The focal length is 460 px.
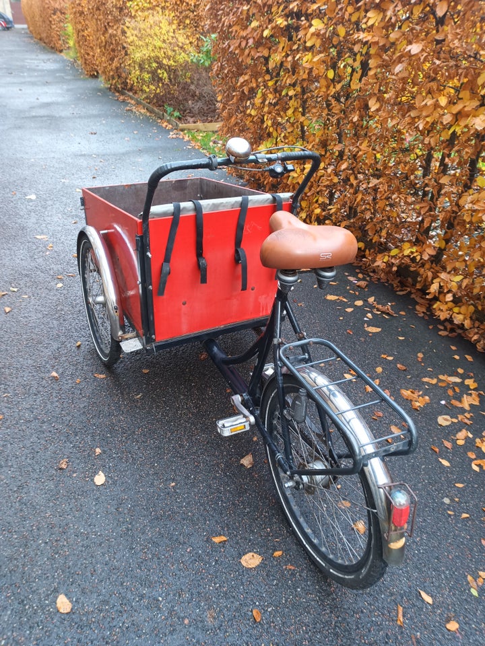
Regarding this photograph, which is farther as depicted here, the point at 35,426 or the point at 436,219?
the point at 436,219

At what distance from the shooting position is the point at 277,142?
17.9 ft

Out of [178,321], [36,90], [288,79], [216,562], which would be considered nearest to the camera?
[216,562]

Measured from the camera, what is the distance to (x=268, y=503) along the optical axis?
2445 mm

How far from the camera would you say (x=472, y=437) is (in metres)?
2.90

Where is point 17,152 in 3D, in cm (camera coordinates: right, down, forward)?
(-418, -317, 849)

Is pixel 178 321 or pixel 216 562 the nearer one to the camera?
pixel 216 562

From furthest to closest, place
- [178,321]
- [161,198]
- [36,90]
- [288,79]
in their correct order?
1. [36,90]
2. [288,79]
3. [161,198]
4. [178,321]

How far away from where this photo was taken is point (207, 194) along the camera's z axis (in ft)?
12.3

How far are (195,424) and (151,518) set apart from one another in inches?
27.8

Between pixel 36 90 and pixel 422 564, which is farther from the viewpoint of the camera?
pixel 36 90

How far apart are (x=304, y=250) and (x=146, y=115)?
11806mm

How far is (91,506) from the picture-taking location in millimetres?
2369

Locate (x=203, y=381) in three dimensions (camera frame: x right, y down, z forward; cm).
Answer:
(-28, 42, 328)

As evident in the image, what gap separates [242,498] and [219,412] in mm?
682

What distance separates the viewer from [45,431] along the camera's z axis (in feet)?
9.23

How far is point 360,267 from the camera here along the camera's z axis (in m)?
5.04

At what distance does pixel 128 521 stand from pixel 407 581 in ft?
4.48

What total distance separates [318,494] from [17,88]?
1637 cm

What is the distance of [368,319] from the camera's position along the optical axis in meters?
4.11

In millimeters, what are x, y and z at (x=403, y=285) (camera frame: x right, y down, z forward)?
(1621, -376, 4590)

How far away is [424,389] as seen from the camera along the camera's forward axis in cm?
329

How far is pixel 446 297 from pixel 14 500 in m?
3.31
